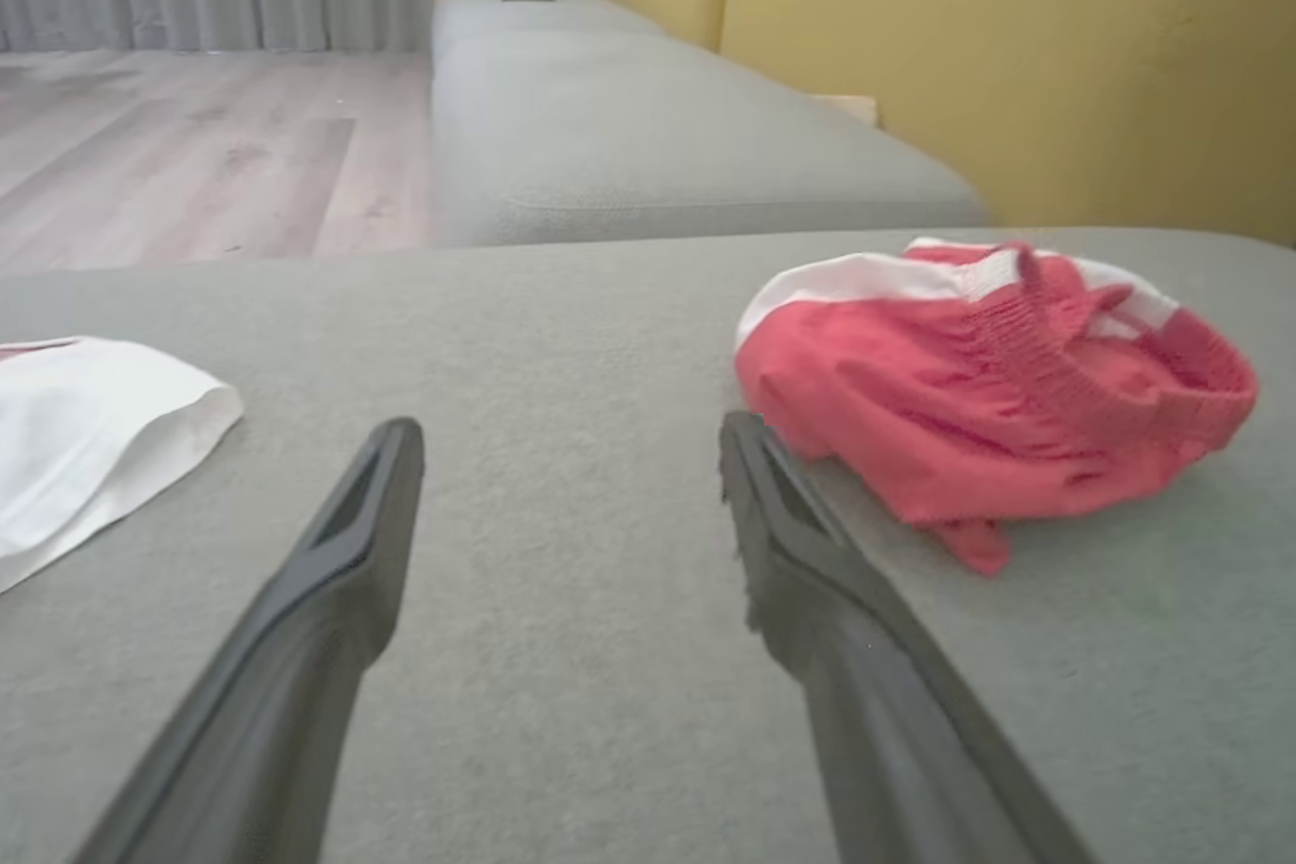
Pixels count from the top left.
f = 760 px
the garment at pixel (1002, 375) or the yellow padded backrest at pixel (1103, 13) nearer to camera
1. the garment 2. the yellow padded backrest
1. the garment
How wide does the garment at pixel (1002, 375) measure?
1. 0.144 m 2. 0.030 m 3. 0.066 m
1. 0.144 m
